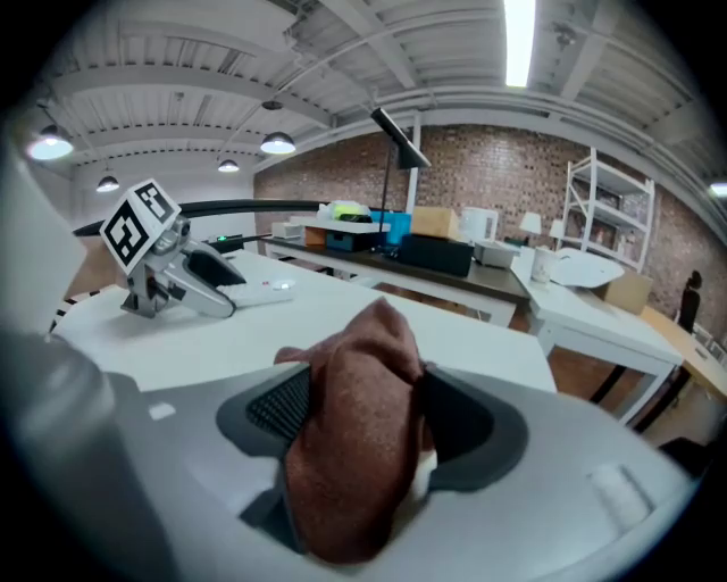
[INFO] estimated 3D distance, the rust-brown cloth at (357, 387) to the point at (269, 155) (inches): 255
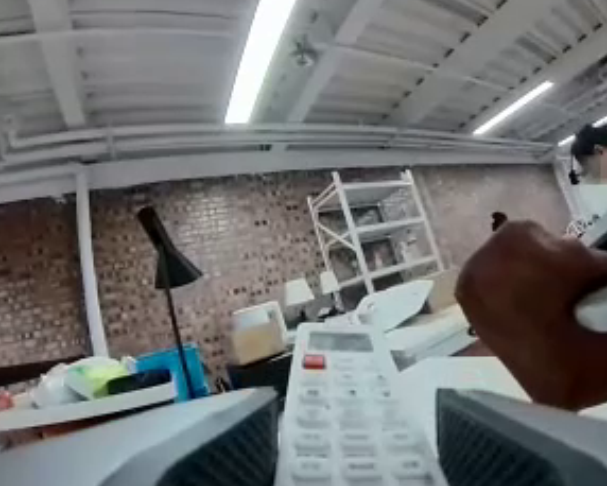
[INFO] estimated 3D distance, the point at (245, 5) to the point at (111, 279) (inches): 93
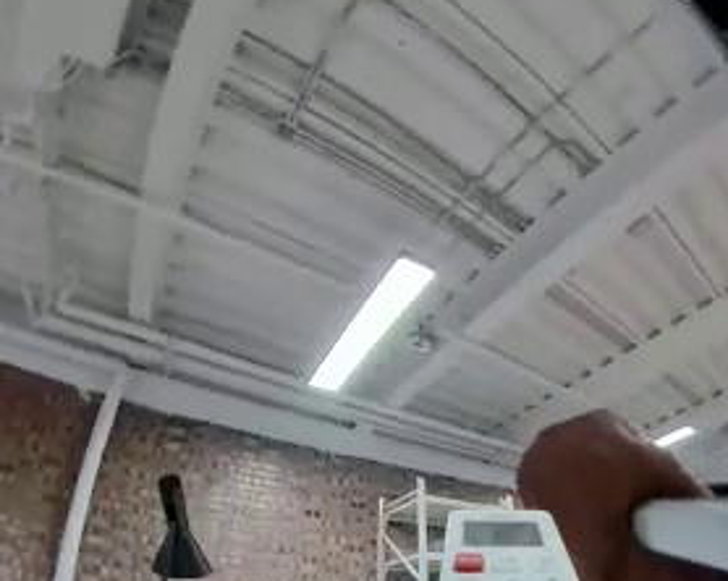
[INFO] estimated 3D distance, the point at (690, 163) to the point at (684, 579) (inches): 82
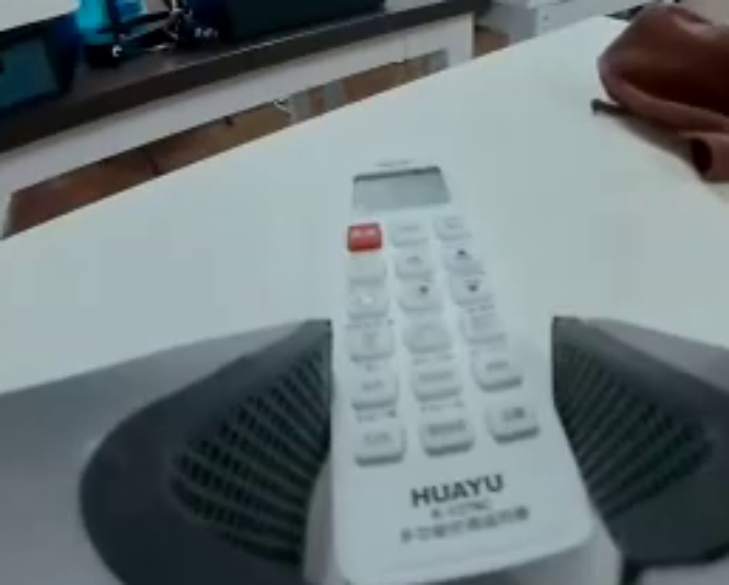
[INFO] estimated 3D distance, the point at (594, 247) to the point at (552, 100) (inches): 5
